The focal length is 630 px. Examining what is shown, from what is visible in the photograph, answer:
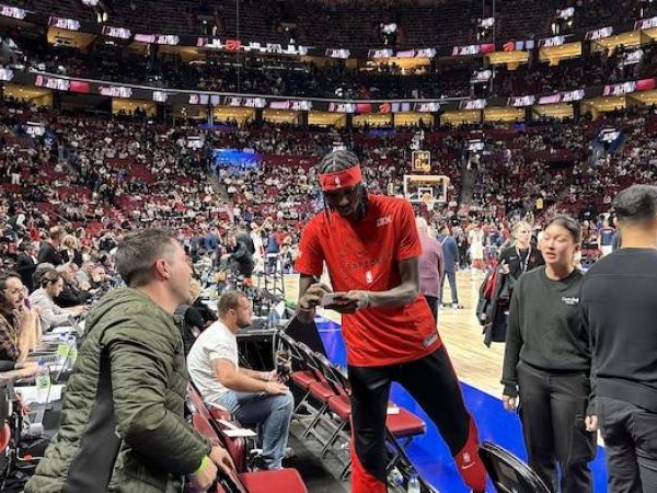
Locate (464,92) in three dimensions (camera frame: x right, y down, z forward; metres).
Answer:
(8.77, -9.90, 40.58)

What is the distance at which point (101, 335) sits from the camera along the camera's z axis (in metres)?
1.96

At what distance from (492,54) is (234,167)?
19.6 metres

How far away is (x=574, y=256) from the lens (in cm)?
317

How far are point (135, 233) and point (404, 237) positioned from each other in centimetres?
112

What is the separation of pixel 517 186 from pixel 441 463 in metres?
32.8

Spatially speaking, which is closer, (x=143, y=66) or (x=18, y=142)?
(x=18, y=142)

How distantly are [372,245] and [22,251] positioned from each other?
9842mm

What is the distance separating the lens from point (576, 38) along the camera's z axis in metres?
36.5

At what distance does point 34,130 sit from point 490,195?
75.2 ft

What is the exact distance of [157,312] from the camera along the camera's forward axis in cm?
206

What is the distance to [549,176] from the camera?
1391 inches

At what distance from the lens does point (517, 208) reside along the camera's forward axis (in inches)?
1290

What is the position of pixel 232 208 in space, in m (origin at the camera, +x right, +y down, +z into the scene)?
(-4.54, -1.79, 30.23)

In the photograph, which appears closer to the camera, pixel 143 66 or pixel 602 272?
pixel 602 272

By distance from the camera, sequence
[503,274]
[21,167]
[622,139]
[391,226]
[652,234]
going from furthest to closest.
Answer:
[622,139]
[21,167]
[503,274]
[391,226]
[652,234]

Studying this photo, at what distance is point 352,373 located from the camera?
2.90m

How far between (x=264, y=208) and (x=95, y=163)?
7.88 m

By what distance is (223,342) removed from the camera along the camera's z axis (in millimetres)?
4248

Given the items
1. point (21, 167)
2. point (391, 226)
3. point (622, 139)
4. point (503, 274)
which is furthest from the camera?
point (622, 139)

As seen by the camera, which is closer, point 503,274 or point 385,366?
point 385,366

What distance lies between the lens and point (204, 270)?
12.3 metres

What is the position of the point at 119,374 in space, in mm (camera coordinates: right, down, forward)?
(-616, 377, 1893)
